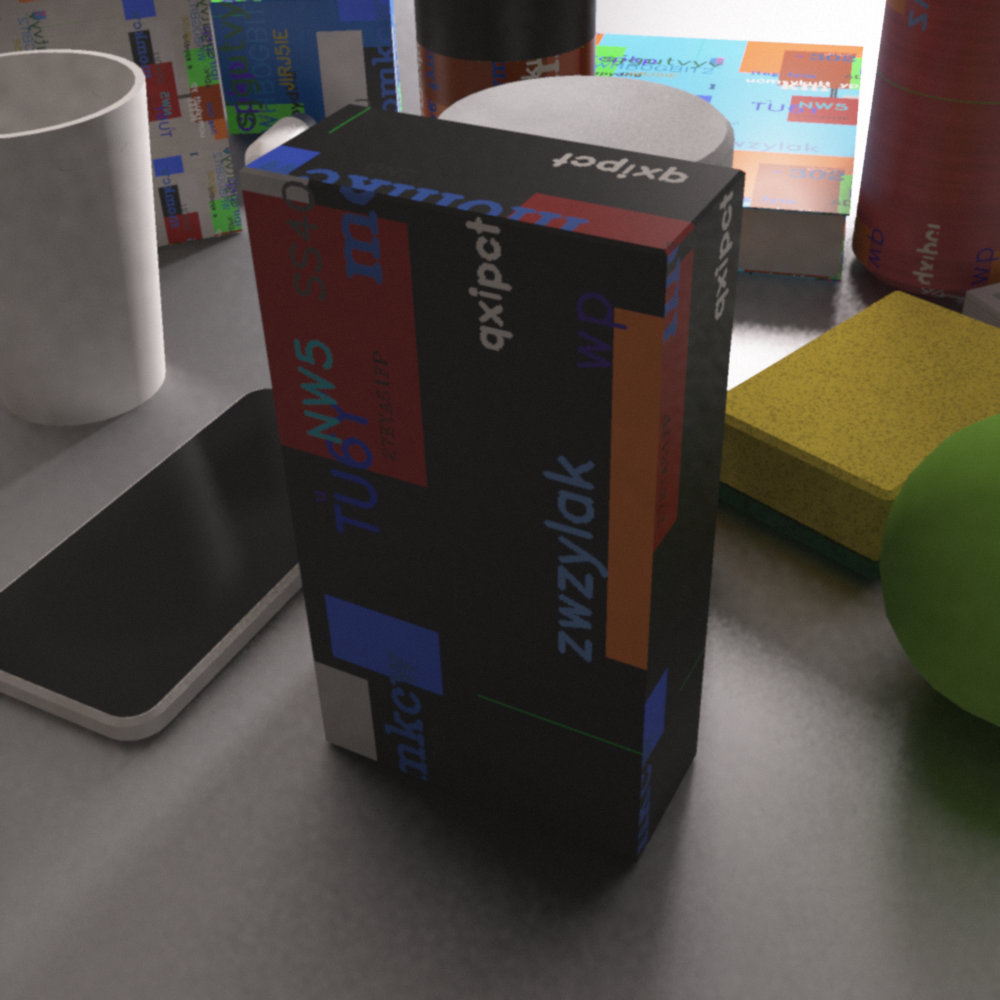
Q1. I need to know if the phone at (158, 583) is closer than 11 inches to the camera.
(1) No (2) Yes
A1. 1

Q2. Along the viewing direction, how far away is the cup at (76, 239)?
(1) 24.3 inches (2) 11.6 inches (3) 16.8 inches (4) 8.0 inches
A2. 3

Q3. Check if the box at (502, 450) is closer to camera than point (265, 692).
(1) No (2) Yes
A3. 2

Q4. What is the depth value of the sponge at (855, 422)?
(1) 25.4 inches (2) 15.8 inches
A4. 2

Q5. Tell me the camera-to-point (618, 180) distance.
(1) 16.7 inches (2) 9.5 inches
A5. 2

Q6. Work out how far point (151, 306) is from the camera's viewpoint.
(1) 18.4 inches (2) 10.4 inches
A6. 1

